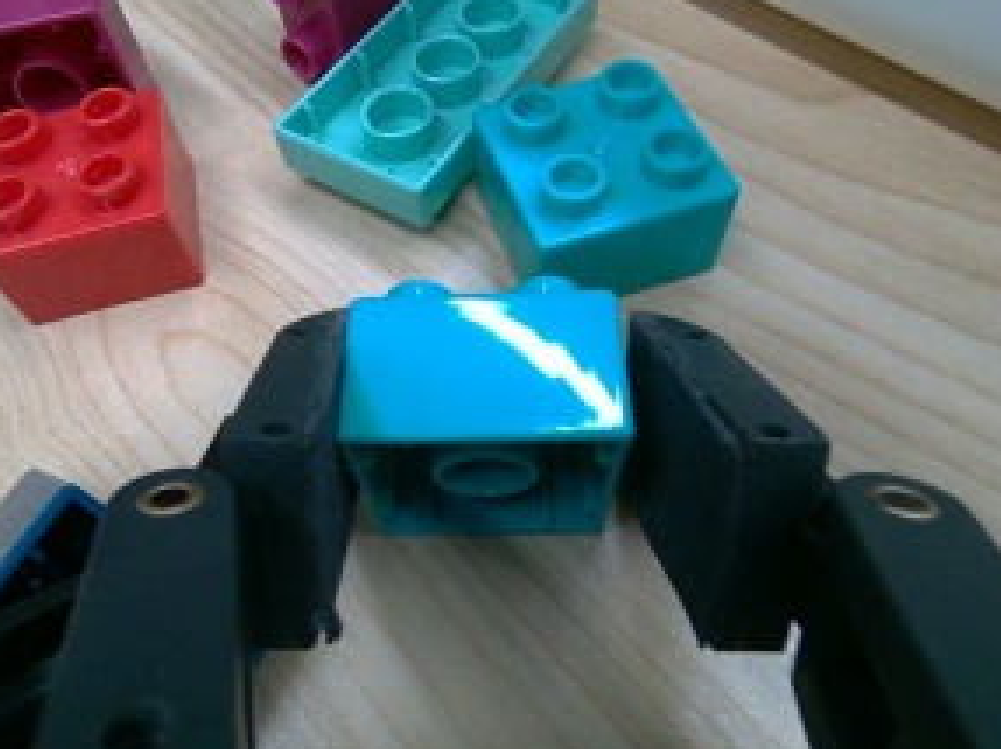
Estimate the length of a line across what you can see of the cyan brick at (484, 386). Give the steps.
Physical span ≈ 3.0 cm
Edge pixels: (484, 295), (484, 533)
Span in the image = 533 − 295 = 238 px
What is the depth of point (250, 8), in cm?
17.6
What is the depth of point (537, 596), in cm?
10.1
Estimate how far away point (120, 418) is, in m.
0.12
